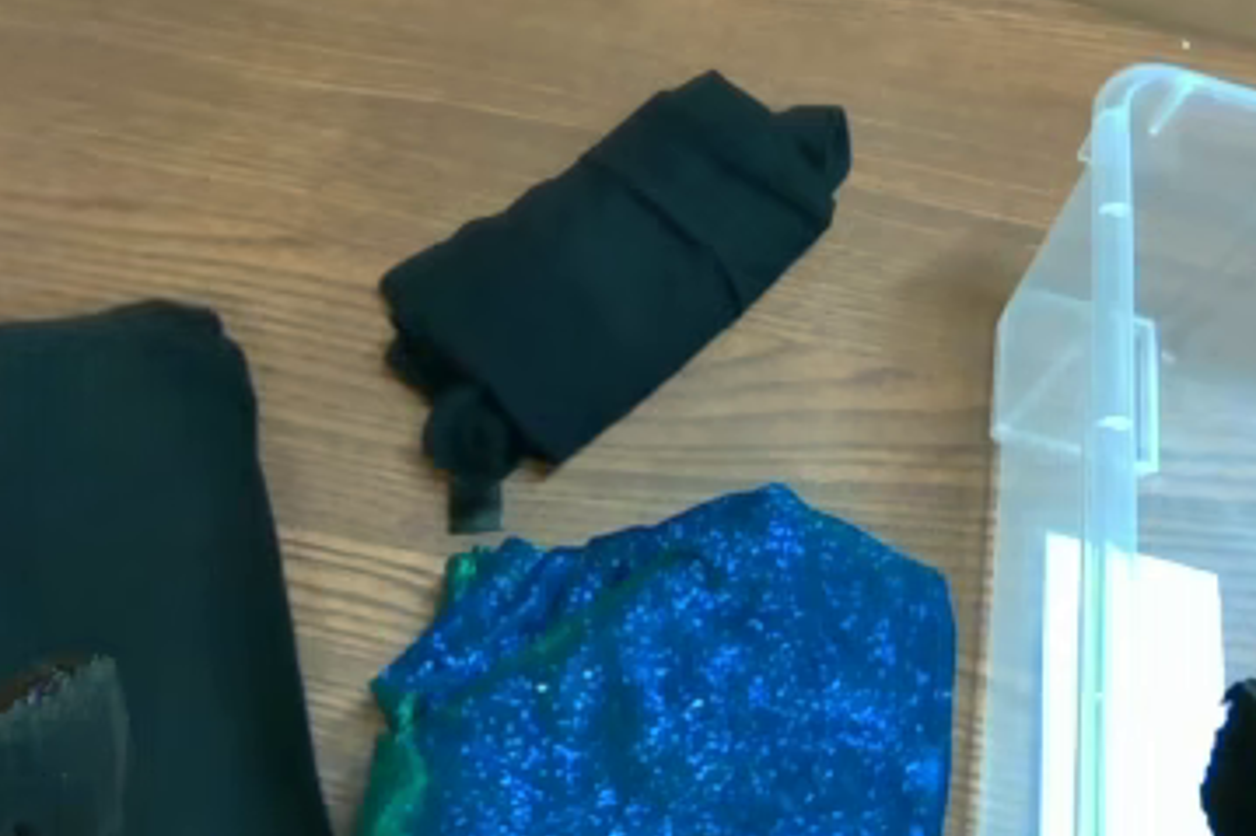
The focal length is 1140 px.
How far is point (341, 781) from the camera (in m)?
0.372
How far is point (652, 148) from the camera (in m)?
0.471
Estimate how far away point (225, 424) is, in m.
0.382
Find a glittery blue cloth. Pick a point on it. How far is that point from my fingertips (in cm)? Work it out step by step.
Where the fingertips would meet: at (652, 719), depth ≈ 9.5 cm
Glittery blue cloth: at (662, 764), depth ≈ 32.3 cm
Ahead = object depth − fingertip depth = 32.3 − 9.5 = 22.8 cm
Right of the fingertips ≈ 0.1 cm
Down from the fingertips ≈ 9.4 cm
Straight-line distance = √(ahead² + right² + down²) = √(22.8² + 0.1² + 9.4²) = 24.7 cm
